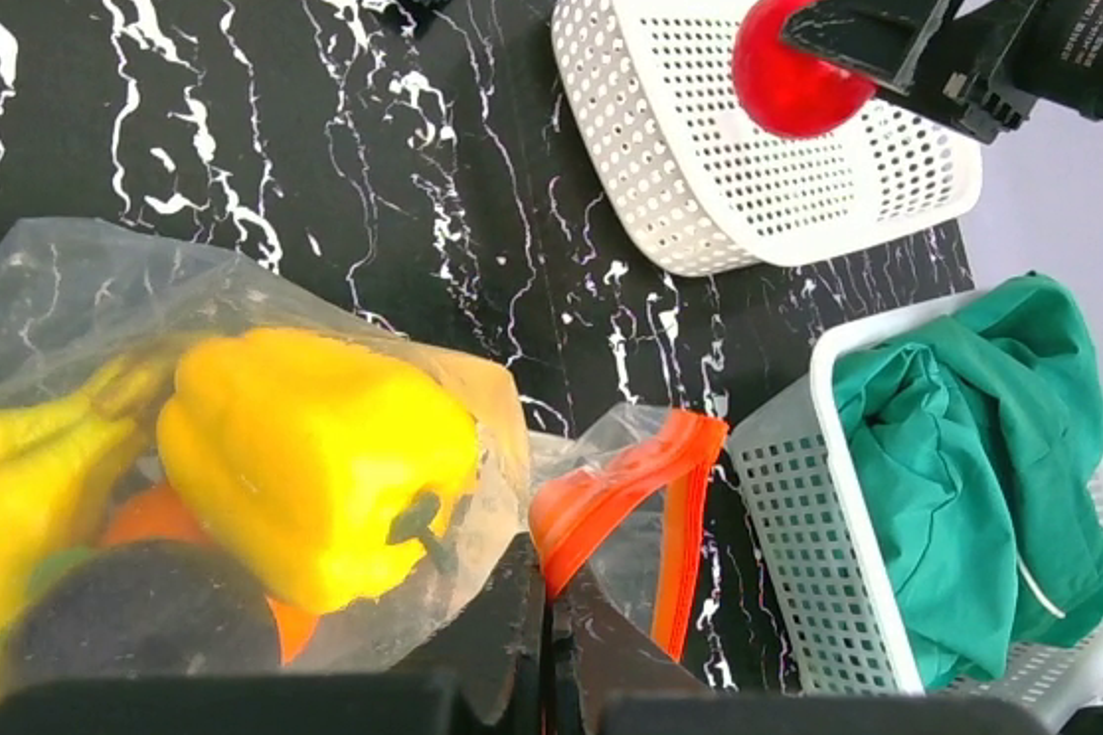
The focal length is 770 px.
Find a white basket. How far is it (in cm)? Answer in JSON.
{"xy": [712, 196], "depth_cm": 39.2}
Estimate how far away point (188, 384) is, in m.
0.25
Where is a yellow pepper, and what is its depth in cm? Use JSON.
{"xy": [317, 453], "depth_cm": 22.5}
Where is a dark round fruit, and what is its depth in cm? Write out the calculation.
Location: (151, 607)
Edge pixels: (17, 622), (265, 601)
Span in pixels = √((265 − 17)² + (622 − 601)²) = 249 px
Actual span ≈ 8.1 cm
Depth = focal length × actual span / span in pixels = 770 × 8.1 / 249 = 25.0 cm
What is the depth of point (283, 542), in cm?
23.7
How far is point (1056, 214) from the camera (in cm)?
71.9
